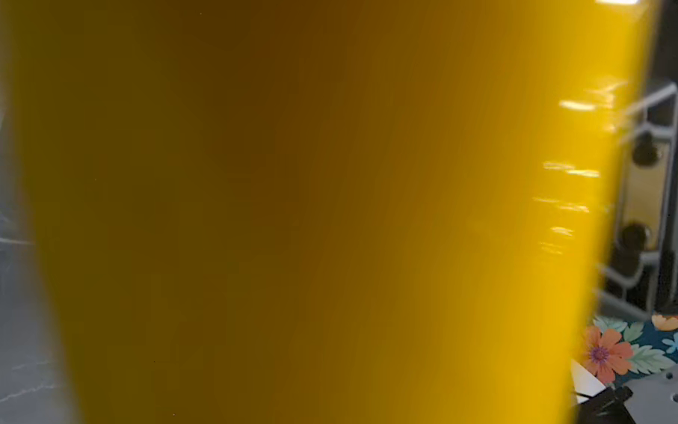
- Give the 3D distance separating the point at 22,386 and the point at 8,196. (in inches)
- distance from the point at 22,386 to the point at 8,196 is roughly 5.9 in
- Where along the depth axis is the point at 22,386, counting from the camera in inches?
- Seen from the camera, the point at 22,386 lies at a depth of 11.9 in.
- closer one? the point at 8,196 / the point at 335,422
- For the point at 8,196 versus the point at 335,422, closer to the camera is the point at 335,422.
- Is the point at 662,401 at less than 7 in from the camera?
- no
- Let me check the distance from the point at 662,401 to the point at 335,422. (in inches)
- The actual distance between the point at 662,401 and the point at 335,422 is close to 17.1 in.
